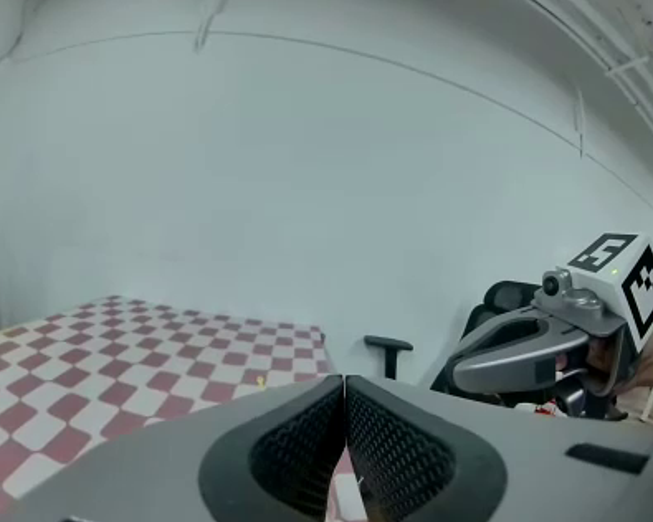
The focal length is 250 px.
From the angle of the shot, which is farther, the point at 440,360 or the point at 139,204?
the point at 440,360

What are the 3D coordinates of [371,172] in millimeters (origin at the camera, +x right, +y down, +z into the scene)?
(204, -410, 1099)

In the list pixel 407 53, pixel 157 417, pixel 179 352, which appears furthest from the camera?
pixel 407 53

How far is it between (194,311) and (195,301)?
4.5 cm

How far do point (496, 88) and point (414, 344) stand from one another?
5.288ft

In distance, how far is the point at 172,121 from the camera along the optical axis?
98.1 cm

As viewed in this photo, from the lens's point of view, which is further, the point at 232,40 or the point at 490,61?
the point at 490,61

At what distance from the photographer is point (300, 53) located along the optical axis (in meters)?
1.016

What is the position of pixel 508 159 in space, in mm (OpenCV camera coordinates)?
(1058, -593, 1181)

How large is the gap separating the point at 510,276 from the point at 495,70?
131.6 cm

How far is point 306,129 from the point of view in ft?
3.451

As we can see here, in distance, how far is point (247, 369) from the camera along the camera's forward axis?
0.666m

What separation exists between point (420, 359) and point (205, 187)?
1.332 metres

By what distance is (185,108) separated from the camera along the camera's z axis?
982mm

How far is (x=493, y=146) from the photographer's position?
116.5cm

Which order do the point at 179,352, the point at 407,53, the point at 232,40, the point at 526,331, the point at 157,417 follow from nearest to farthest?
the point at 526,331
the point at 157,417
the point at 179,352
the point at 232,40
the point at 407,53

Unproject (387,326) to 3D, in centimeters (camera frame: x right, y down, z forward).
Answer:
(29.3, 31.9, 116.6)

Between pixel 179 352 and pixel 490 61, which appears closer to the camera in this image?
pixel 179 352

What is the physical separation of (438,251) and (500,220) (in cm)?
44.8

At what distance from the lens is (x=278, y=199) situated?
3.491 feet

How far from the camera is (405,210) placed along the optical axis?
1.130 m

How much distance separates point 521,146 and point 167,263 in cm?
204.3

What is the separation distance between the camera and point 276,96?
1.025 metres
